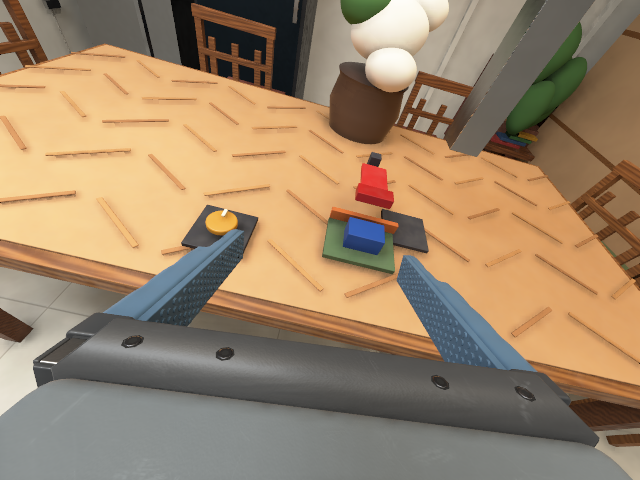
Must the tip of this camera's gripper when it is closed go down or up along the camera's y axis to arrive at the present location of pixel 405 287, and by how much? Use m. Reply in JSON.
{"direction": "down", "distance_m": 0.022}

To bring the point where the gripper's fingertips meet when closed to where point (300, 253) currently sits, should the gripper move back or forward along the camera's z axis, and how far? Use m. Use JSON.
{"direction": "forward", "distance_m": 0.404}

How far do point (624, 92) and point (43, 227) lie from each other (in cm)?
315.9

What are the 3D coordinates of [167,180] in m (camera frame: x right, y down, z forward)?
(-0.407, -0.159, 0.676)

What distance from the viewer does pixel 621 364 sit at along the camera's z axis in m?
0.60

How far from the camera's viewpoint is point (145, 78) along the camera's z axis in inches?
40.06

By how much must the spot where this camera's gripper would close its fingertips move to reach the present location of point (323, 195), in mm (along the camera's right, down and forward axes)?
(9, -149, 566)

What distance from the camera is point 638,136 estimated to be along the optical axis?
1.64 meters

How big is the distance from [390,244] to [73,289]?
143.7cm

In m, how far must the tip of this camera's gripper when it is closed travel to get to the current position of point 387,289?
0.43

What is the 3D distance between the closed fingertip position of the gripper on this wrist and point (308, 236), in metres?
0.45

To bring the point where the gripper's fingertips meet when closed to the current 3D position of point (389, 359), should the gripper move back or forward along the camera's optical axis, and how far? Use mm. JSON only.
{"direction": "back", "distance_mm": 133}

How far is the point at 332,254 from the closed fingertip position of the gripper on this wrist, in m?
0.40

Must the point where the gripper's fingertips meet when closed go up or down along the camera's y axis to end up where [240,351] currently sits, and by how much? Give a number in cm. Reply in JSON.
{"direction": "down", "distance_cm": 1.7}

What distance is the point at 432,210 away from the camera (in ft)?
2.77

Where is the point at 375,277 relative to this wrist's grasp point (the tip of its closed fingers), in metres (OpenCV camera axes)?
(0.132, 0.077, 0.405)

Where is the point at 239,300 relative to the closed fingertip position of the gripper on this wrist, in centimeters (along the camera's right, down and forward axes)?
(-16.5, 10.9, 30.5)

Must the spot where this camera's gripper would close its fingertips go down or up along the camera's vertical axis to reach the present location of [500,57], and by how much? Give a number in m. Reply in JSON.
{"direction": "up", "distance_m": 0.314}

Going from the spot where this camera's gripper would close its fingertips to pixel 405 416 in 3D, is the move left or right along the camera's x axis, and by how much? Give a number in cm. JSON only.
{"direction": "right", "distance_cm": 1.8}

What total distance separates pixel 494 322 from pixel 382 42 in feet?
2.90
